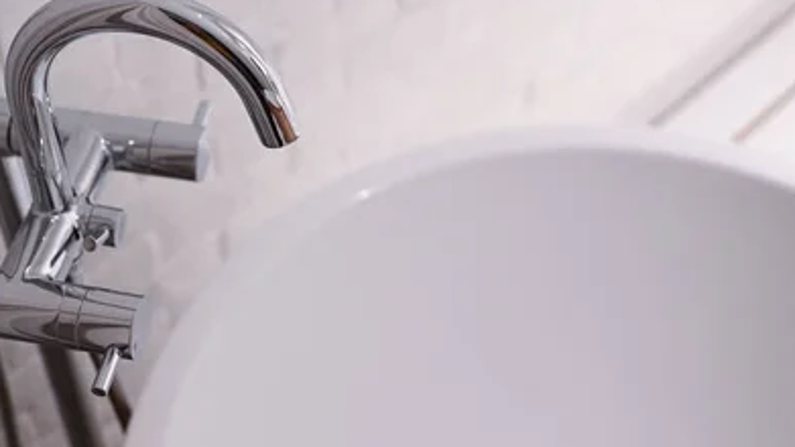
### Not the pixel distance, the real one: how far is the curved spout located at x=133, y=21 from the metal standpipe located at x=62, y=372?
1.4 feet.

